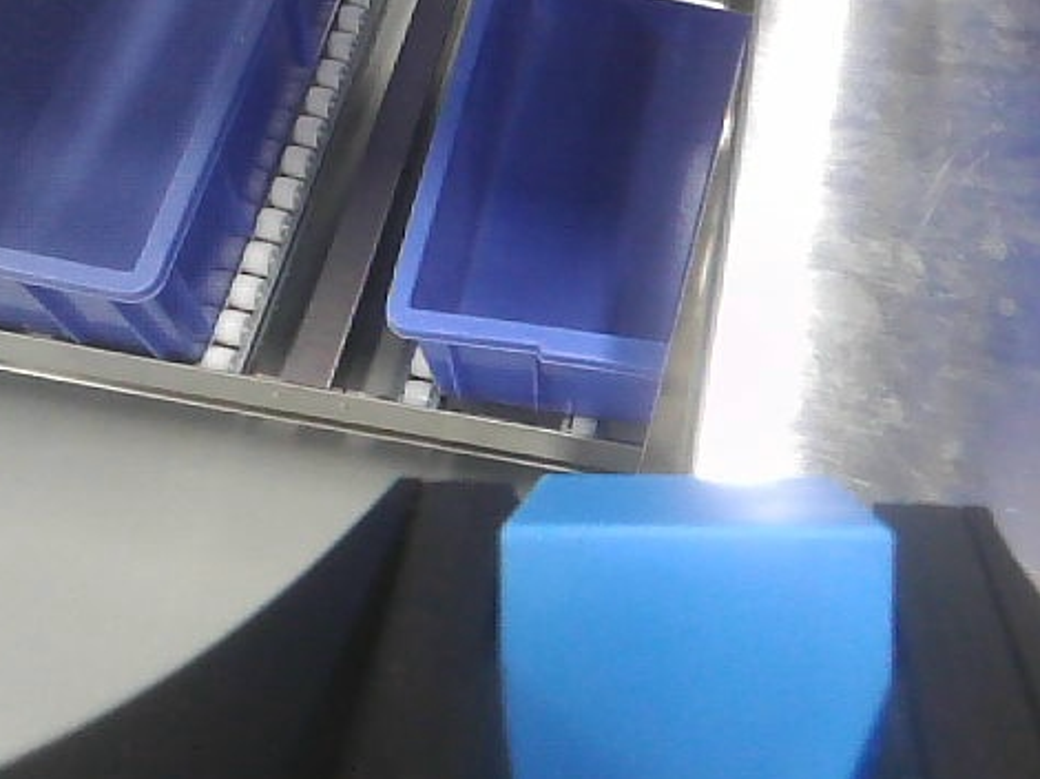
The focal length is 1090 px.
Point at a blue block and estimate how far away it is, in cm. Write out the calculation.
Location: (700, 696)
Edge pixels: (502, 695), (887, 697)
Size in pixels = √((887 - 502)² + (697 - 695)²) = 385 px
Physical size ≈ 3.1 cm
Distance from the camera = focal length × physical size / size in pixels = 1090 × 3.1 / 385 = 8.8 cm
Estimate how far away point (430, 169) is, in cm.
80.8
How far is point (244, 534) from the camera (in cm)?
103.5
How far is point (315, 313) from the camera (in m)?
0.930
